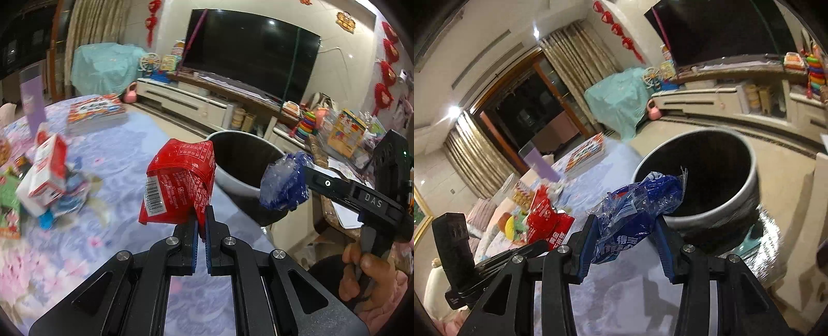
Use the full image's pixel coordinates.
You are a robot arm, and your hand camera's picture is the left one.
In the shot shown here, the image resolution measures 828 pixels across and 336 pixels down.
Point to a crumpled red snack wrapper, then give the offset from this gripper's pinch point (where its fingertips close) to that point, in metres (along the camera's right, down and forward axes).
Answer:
(179,181), offset (-0.014, -0.028, -0.024)

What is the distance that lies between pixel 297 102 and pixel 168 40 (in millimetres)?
1575

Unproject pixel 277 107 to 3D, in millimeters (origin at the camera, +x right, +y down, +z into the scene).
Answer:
(574, -466, 1023)

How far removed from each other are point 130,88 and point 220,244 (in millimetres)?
1925

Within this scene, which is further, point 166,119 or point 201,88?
point 166,119

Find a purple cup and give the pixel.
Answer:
(32, 103)

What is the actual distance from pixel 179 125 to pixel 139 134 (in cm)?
114.7

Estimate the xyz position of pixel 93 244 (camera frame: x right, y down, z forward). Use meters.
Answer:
(-0.123, 0.086, 0.140)

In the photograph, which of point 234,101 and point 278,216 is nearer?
point 278,216

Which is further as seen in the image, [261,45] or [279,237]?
[261,45]

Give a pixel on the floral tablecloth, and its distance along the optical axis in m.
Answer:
[124, 160], 0.251 m

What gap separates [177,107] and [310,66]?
1214 millimetres

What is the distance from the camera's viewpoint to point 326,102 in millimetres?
879

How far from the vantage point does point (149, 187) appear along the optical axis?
108 mm

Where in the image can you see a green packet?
[9,204]

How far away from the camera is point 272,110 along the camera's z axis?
3.288 feet

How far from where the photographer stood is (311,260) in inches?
20.02

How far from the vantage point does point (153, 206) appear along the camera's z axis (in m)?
0.106

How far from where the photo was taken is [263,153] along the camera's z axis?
0.371 metres

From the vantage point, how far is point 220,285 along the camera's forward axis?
0.140 m

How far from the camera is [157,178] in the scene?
0.358 ft

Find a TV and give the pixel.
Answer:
(248, 54)
